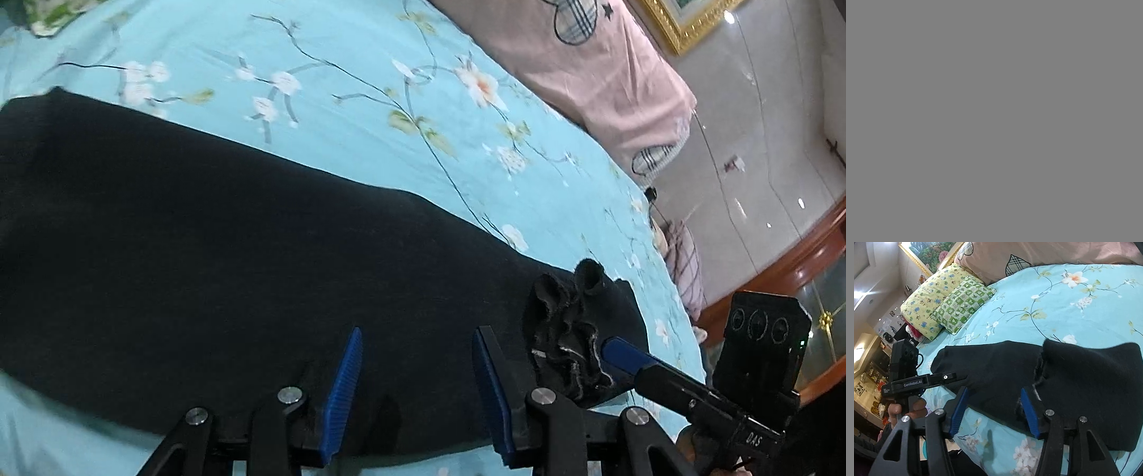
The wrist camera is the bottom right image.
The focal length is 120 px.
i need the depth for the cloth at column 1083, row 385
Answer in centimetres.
That's 12.3 centimetres.
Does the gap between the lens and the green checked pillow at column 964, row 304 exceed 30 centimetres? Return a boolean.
True
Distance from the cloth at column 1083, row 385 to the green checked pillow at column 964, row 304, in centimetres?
62.6 centimetres
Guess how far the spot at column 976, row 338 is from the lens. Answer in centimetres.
Around 41.2 centimetres.
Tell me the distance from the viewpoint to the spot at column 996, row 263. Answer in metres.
I'd estimate 0.498 metres.
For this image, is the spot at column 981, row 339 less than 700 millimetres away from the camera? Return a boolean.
True
